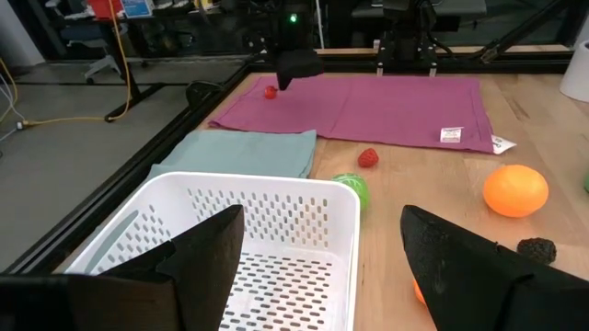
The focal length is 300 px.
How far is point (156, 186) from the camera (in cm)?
27.7
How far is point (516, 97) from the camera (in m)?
0.512
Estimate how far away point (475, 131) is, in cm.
43.2
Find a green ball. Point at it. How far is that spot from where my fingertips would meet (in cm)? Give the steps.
Where the fingertips would meet: at (324, 220), depth ≈ 11.0 cm
Green ball: at (354, 178), depth ≈ 32.3 cm
Forward = object depth − fingertip depth = 32.3 − 11.0 = 21.3 cm
Right of the fingertips ≈ 5.2 cm
Down from the fingertips ≈ -0.8 cm
Distance = √(forward² + right² + down²) = √(21.3² + 5.2² + (-0.8)²) = 21.9 cm
